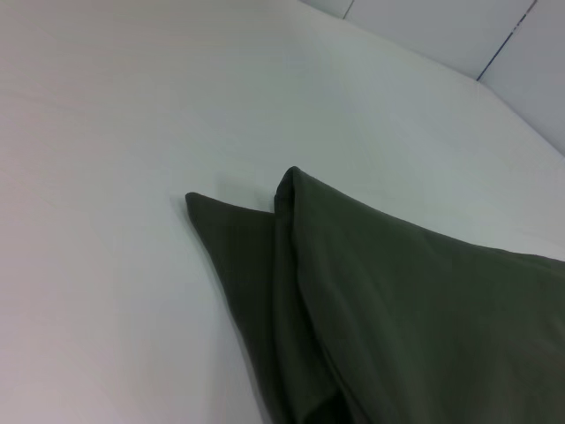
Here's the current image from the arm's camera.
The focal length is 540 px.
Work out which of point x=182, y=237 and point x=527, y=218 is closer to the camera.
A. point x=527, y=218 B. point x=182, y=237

B

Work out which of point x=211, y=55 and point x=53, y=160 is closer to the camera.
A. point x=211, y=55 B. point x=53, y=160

B

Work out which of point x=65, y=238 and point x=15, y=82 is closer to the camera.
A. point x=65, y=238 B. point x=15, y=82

A

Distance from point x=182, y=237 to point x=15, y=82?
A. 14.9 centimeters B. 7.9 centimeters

A

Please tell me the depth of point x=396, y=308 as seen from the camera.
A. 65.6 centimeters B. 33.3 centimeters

B

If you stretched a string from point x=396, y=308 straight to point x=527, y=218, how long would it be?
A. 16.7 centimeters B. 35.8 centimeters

B

